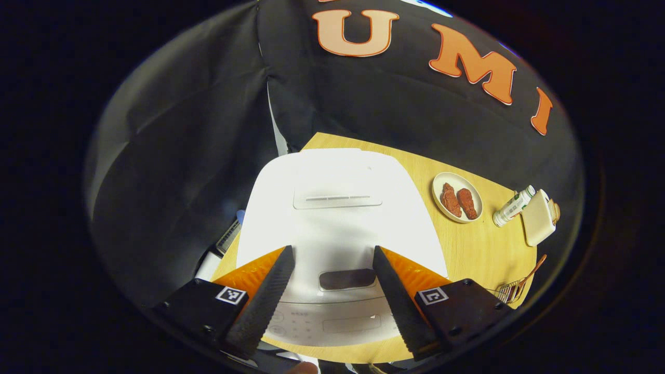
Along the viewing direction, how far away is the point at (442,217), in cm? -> 37.2cm
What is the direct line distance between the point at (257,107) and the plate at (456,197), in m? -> 0.915m
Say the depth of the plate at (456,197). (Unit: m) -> 0.423m
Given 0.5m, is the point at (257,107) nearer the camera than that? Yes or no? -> no
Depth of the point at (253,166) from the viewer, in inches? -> 31.6in
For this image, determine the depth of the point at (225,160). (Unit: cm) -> 59.8cm
